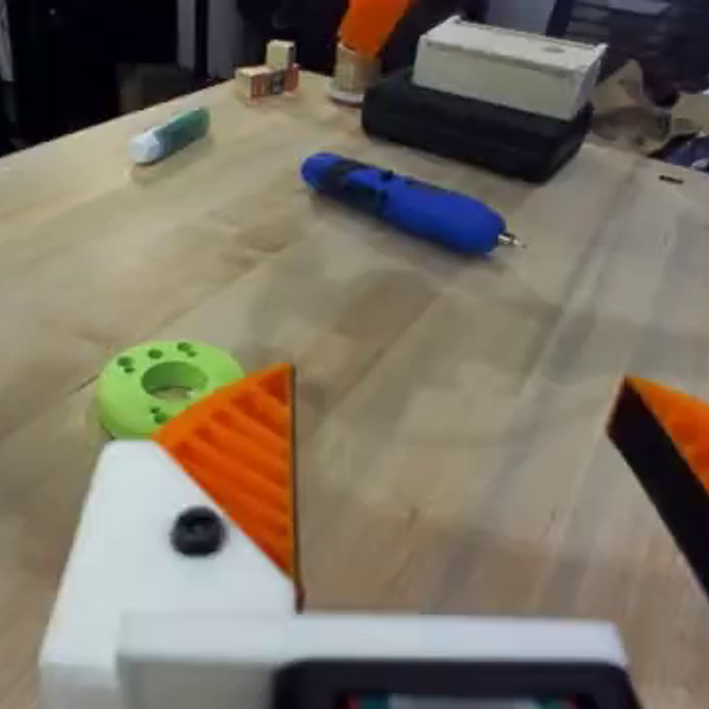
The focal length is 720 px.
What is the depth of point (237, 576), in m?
0.123
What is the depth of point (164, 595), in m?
0.118
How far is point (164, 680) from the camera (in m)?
0.103
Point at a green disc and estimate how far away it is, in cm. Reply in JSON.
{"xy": [164, 373], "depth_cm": 43.5}
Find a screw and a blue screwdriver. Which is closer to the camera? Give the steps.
Screw: at (199, 522), depth ≈ 13.2 cm
Blue screwdriver: at (440, 215), depth ≈ 61.3 cm
Comparison: 13.2 < 61.3
Answer: screw
